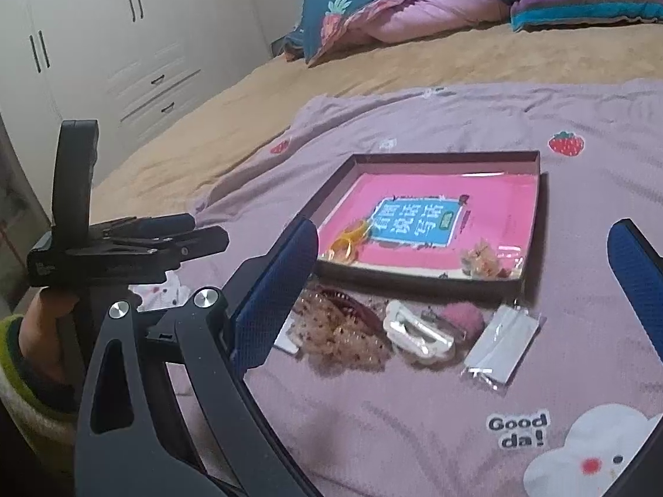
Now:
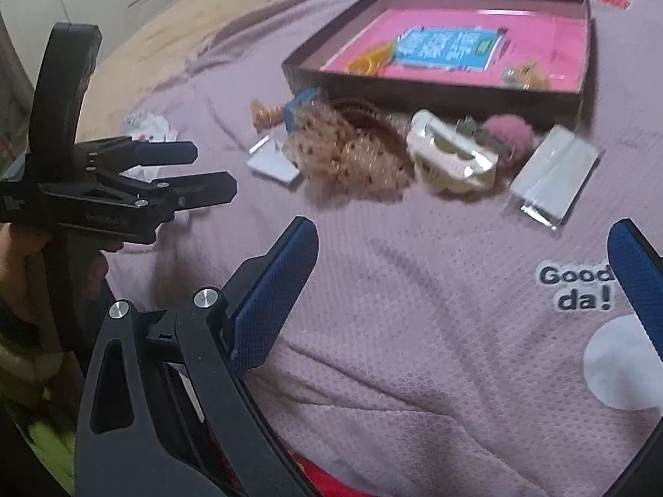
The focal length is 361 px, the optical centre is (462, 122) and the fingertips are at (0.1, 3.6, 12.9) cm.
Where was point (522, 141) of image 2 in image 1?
[472, 326]
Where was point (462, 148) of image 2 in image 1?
[426, 333]
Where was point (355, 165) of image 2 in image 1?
[345, 346]
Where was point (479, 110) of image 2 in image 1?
[440, 291]
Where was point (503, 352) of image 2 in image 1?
[463, 476]
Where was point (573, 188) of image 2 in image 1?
[516, 356]
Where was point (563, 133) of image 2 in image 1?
[508, 310]
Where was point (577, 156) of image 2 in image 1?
[520, 329]
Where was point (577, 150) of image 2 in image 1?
[521, 323]
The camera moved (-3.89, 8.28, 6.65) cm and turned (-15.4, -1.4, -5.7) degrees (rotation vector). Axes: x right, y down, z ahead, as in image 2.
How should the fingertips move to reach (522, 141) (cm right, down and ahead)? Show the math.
Match in image 1: (472, 326)
Lens distortion: too large to triangulate
Depth ≈ 24.5 cm
Right of the camera = (x − centre x) × depth ÷ focal length = (522 − 462) × 24.5 ÷ 361 = 4.1 cm
Down from the camera = (y − centre y) × depth ÷ focal length = (141 − 122) × 24.5 ÷ 361 = 1.3 cm
Offset = (right, down, depth) − fingertips = (4.1, 1.3, 24.5) − (0.1, 3.6, 12.9) = (4.0, -2.3, 11.6) cm
Between the fingers? no
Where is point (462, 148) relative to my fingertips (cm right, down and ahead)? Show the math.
Match in image 1: (426, 333)
Lens distortion: too large to triangulate
Depth ≈ 24.8 cm
Right of the camera = (x − centre x) × depth ÷ focal length = (462 − 462) × 24.8 ÷ 361 = 0.0 cm
Down from the camera = (y − centre y) × depth ÷ focal length = (148 − 122) × 24.8 ÷ 361 = 1.8 cm
Offset = (right, down, depth) − fingertips = (0.0, 1.8, 24.8) − (0.1, 3.6, 12.9) = (-0.1, -1.8, 11.9) cm
Between the fingers? no
